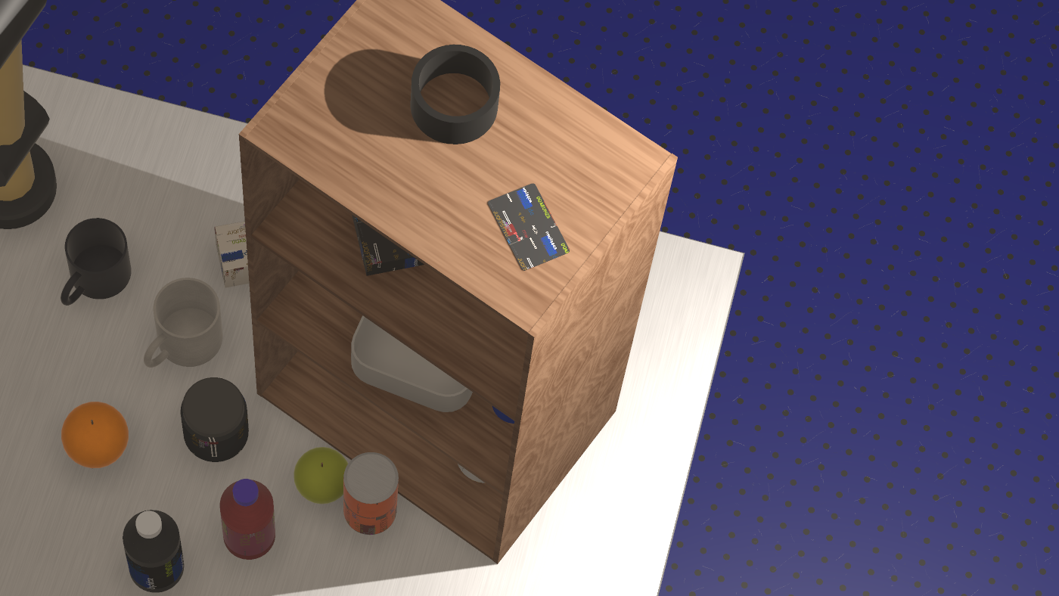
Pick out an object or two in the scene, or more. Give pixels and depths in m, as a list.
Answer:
- bottle [247,519]: 3.343 m
- mug [96,260]: 3.599 m

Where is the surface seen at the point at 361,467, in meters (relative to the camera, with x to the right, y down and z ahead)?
(-0.202, 0.204, 3.381)

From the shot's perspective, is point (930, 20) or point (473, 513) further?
point (930, 20)

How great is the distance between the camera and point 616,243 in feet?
9.525

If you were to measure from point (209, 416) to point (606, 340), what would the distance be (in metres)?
0.538

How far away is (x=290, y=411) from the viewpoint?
3528mm

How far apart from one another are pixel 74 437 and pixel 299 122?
2.330 feet

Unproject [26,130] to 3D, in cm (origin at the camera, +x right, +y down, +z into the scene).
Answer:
(-62.1, -20.7, 347.3)

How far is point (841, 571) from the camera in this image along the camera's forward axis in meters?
4.250

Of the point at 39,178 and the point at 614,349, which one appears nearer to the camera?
the point at 614,349

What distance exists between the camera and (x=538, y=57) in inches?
180.26

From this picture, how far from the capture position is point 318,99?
2.915 meters

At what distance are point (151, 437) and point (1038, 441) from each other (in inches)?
59.89

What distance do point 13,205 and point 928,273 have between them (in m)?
1.562

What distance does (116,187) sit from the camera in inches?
143.59

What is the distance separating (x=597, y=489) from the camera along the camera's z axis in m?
3.519

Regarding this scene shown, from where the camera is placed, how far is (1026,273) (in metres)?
4.474

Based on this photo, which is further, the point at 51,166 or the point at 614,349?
the point at 51,166
